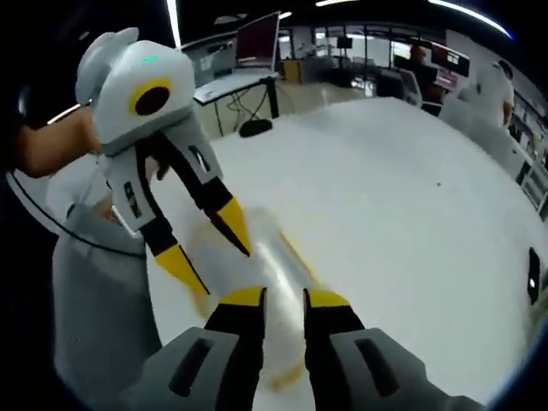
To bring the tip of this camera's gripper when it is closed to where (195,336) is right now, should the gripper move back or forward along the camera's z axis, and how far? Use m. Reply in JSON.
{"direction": "back", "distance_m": 0.076}

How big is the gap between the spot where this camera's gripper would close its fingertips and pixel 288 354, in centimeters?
10.9

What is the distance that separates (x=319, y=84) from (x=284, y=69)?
3.496 feet

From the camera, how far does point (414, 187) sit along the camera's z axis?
0.285 meters

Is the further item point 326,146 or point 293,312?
point 326,146

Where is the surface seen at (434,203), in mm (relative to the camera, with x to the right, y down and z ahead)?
(290, -9, 254)

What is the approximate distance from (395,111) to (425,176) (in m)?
0.450

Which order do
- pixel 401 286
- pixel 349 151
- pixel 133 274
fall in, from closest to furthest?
pixel 401 286 → pixel 133 274 → pixel 349 151

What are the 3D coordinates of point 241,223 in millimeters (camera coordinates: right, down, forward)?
(-32, 12, 141)

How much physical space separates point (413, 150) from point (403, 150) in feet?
0.115

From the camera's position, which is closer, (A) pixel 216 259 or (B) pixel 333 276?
(B) pixel 333 276

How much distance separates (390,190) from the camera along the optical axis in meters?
0.288

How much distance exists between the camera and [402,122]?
492 millimetres

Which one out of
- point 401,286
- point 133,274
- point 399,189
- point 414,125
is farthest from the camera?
point 414,125

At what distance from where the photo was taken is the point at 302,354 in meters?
0.151

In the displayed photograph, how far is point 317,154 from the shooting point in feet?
1.248

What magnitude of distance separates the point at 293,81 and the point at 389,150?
4.790m

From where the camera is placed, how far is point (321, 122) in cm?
50.0

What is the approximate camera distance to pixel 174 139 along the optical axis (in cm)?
11.5

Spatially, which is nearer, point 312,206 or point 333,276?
point 333,276

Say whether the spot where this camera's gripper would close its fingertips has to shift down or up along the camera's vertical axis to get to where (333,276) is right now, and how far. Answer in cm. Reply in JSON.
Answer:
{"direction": "down", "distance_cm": 2.9}

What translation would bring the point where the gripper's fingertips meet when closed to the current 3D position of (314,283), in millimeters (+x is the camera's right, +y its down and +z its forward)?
(29, 37, 78)

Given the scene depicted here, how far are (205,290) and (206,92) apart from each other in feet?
1.973

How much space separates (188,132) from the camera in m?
0.122

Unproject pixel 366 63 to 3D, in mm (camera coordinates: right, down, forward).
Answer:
(2103, -3565, 3032)

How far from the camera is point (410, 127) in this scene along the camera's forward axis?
18.33 inches

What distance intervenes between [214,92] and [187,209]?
39.3 cm
